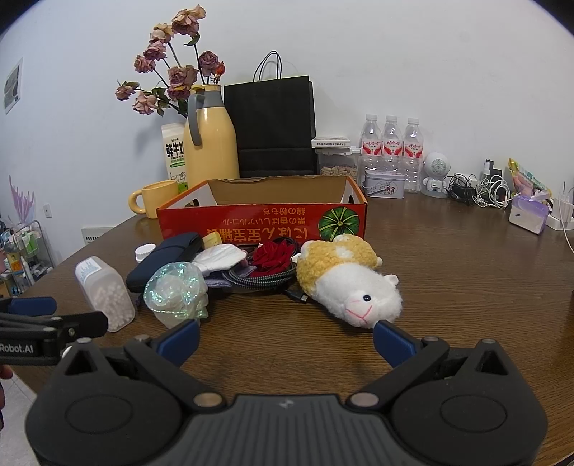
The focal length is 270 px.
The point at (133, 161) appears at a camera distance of 89.9 cm.
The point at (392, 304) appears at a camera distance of 21.3 cm.
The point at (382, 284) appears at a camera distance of 22.6 cm.
